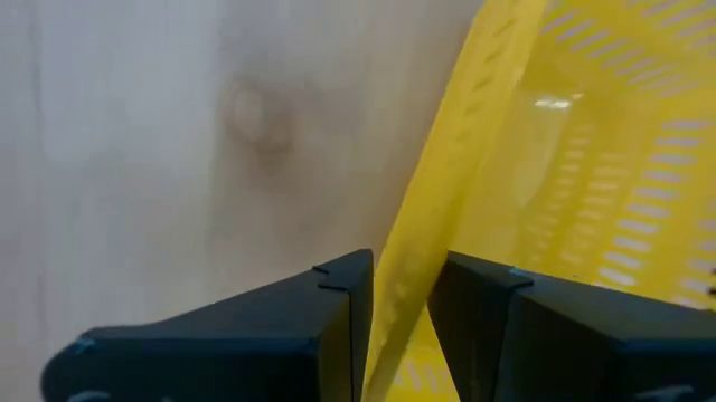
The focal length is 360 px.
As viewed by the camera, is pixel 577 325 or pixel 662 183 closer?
pixel 577 325

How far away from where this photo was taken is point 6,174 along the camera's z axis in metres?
0.107

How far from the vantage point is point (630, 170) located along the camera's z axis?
0.149 metres

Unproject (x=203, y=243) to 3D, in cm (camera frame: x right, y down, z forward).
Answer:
(-5.5, 1.3, 12.5)

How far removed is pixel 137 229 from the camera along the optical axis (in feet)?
0.389

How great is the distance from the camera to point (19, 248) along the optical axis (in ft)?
0.365

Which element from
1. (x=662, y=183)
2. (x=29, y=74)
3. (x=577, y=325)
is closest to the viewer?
(x=577, y=325)

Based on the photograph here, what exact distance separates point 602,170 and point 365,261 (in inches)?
4.90

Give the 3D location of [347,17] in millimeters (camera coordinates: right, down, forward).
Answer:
(-5, -65, 124)

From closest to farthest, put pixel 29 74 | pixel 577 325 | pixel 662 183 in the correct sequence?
pixel 577 325 → pixel 29 74 → pixel 662 183

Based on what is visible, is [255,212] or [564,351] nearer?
[564,351]

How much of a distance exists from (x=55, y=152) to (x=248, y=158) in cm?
5.7

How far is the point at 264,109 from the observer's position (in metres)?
0.122

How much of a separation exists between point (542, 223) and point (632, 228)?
0.116 feet

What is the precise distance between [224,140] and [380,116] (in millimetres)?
55

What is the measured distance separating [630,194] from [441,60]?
0.097 meters

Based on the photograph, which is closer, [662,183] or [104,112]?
[104,112]

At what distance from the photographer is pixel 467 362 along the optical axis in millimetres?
75

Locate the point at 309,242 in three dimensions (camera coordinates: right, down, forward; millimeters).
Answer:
(-19, 14, 134)

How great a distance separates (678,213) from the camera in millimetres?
140

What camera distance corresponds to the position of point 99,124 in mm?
111

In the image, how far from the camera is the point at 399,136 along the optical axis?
136mm

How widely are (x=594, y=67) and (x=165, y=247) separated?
16.9cm
